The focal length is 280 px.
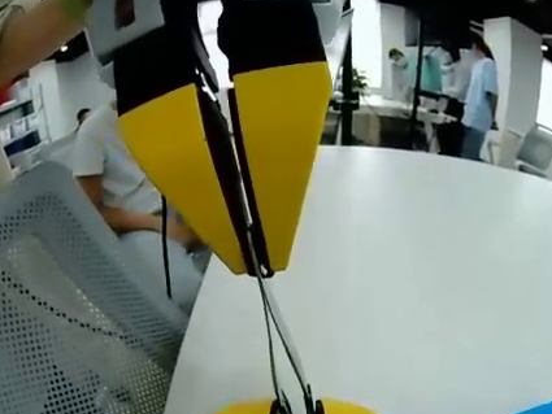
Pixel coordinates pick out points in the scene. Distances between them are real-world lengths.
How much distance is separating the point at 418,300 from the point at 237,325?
14.7 centimetres

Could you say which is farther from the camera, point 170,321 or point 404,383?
point 170,321

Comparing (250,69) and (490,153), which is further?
(490,153)

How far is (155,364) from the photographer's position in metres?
0.157

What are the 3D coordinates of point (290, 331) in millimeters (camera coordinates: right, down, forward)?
(9, 86, 176)

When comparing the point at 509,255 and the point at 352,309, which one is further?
the point at 509,255

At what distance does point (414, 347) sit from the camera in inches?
6.02

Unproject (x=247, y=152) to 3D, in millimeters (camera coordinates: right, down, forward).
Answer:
(-6, -12, 58)

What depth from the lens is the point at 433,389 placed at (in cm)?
12.1

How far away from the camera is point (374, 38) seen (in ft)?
10.515

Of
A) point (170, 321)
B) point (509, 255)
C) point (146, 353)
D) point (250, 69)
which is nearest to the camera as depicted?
point (250, 69)

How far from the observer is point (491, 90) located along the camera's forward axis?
133.9 centimetres

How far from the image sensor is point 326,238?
281mm

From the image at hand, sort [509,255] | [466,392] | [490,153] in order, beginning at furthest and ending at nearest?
[490,153] → [509,255] → [466,392]

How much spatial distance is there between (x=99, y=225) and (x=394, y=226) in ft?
0.954

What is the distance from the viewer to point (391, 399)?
4.79 inches

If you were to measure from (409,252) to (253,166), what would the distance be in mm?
243

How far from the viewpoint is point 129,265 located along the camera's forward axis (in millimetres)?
173

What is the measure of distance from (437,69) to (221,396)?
1.841 m

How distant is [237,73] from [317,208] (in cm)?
29.4

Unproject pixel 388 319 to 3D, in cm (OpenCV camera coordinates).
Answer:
(8.4, 8.1, 17.8)

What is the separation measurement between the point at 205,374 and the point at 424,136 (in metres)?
2.156

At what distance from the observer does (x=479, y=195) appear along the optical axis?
38.7 cm
